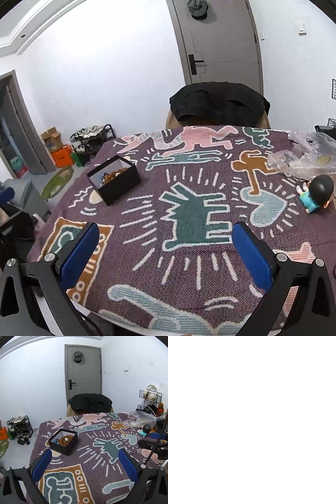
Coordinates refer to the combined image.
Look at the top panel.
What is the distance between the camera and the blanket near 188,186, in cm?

38.8 cm

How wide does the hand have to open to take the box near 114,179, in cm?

11.9 cm

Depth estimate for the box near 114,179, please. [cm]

37.4 cm

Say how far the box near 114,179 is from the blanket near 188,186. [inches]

7.2 in

